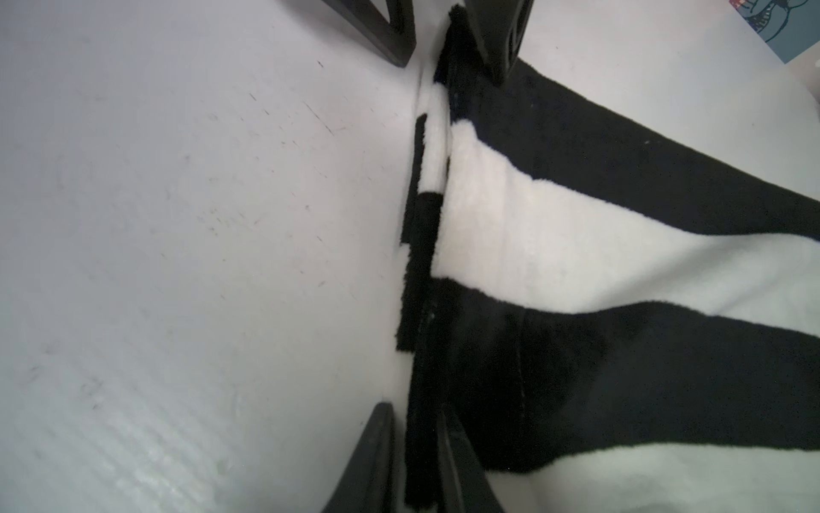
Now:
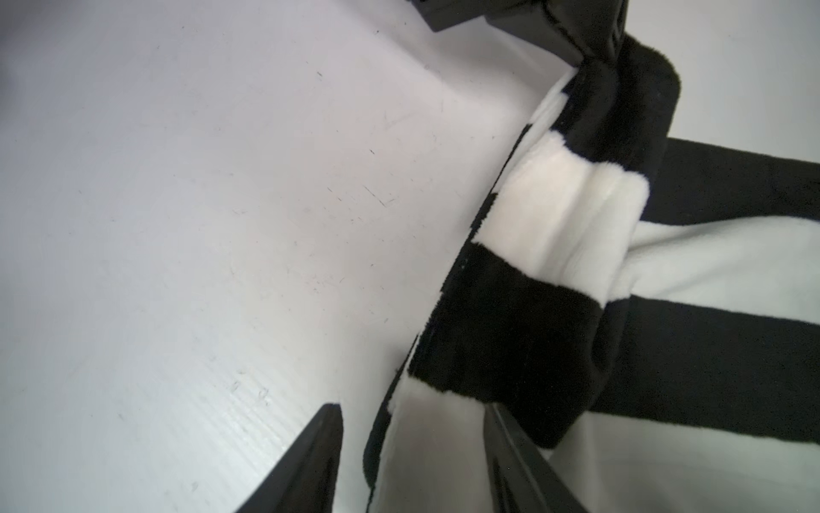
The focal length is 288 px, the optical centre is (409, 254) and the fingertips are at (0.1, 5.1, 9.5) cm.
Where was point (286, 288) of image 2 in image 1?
[162, 221]
